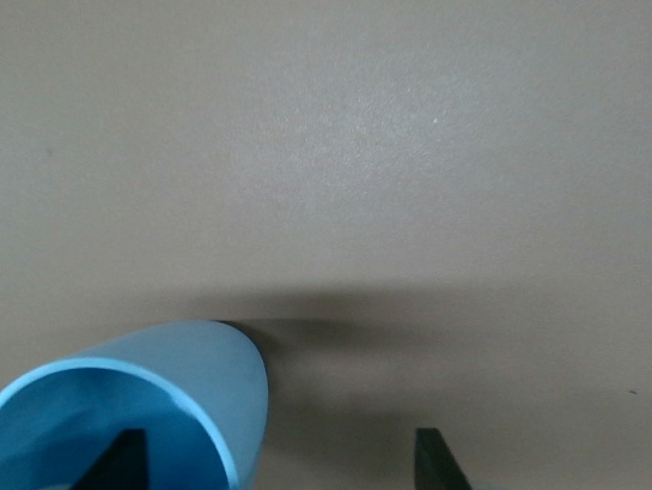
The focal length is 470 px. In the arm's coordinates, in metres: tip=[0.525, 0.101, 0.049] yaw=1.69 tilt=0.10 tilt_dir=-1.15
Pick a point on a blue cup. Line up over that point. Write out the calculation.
Blue cup: at (182, 386)
Where the gripper would land: (299, 383)
Offset right in the image ~ -0.022 m
Offset up in the image ~ 0.033 m
Image right, in the arm's axes = (cos(yaw), sin(yaw)) = (cos(1.69), sin(1.69)) = (-0.119, 0.993)
Image up, in the arm's axes = (-sin(yaw), cos(yaw)) = (-0.993, -0.119)
Move = offset right * image right + offset up * image up = -0.022 * (-0.119, 0.993) + 0.033 * (-0.993, -0.119) = (-0.030, -0.026) m
New position = tip + move = (0.525, 0.101) + (-0.030, -0.026) = (0.495, 0.075) m
Distance to move = sqrt((-0.030)**2 + (-0.026)**2) = 0.040 m
Lined up before moving (within 0.02 m)? 0.040 >= 0.02, so no
